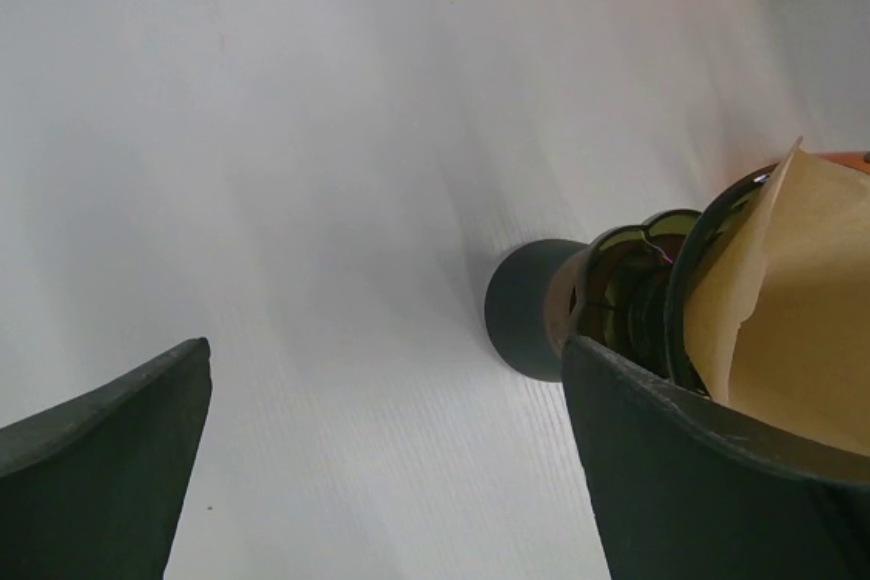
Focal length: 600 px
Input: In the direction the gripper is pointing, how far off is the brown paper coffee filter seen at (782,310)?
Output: I'd say 4.2 cm.
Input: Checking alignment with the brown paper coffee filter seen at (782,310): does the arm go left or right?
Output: Easy: right.
